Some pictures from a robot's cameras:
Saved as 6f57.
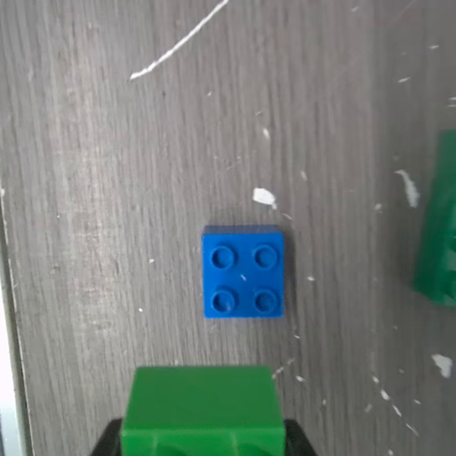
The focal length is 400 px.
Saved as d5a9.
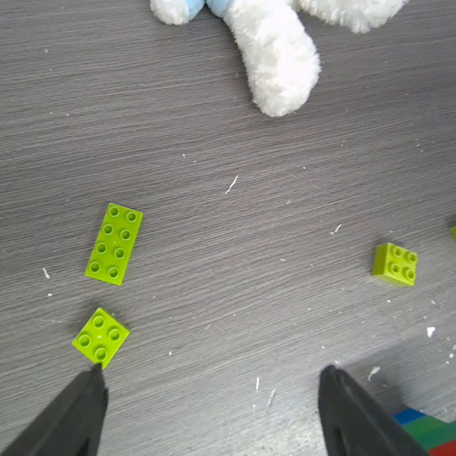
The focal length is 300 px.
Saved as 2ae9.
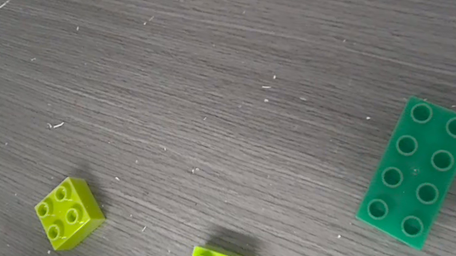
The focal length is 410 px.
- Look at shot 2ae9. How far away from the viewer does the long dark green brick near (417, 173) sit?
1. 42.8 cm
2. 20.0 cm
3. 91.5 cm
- 2.
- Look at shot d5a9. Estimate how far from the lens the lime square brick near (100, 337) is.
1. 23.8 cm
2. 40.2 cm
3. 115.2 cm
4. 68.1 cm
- 1.
